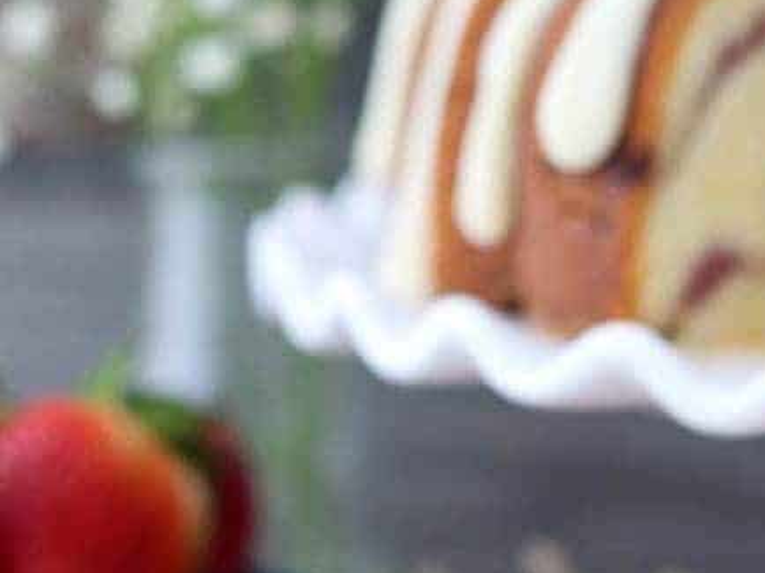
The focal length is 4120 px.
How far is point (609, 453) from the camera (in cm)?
125.9
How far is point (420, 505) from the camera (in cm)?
126.5
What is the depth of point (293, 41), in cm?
94.6
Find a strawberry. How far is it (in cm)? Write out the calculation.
Position in the image: (212, 468)
Edge pixels: (118, 360), (251, 570)
Apparent span = sqrt((251 - 118)^2 + (570 - 360)^2) = 249 px
Real span: about 5.1 cm
Distance = focal length * real span / apparent span = 4120 * 5.1 / 249 = 84.4 cm
